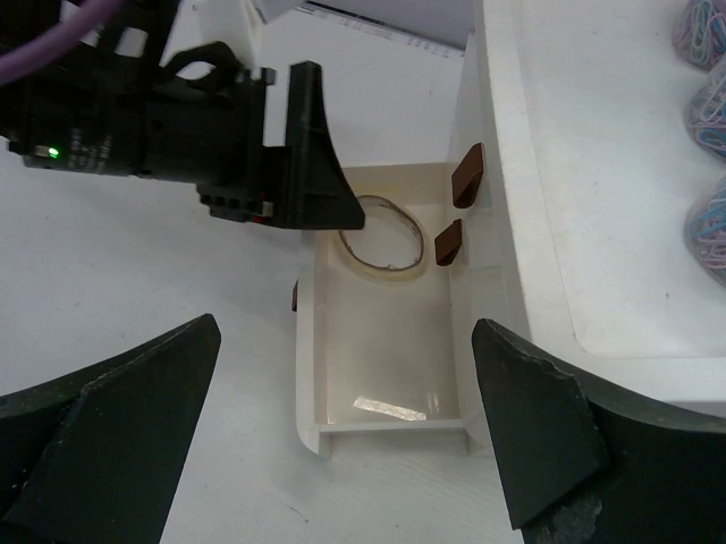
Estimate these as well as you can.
please estimate depth for pixel (473, 219)
(Unit: centimetres) Just the number. -> 27.4
depth of pixel (508, 73) relative to pixel (520, 220), how much more
(Unit: centimetres) Just the number. -> 3.6
Next: depth of pixel (48, 185) minus depth of pixel (516, 329). (Unit: centimetres) Just the number. -> 34.8
